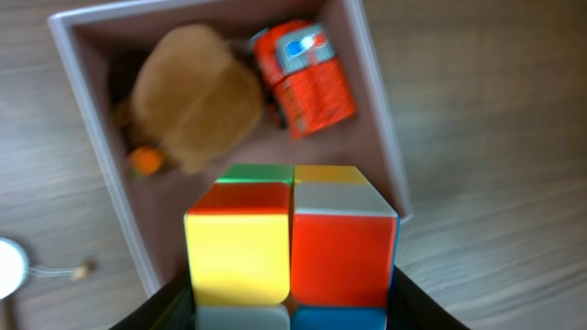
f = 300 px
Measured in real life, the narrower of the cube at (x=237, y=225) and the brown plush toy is the cube.
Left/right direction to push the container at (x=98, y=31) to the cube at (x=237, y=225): right.
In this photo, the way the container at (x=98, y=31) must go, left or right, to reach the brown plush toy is right.
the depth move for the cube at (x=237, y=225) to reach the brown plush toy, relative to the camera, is farther
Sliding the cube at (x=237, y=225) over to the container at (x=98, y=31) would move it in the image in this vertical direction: up.
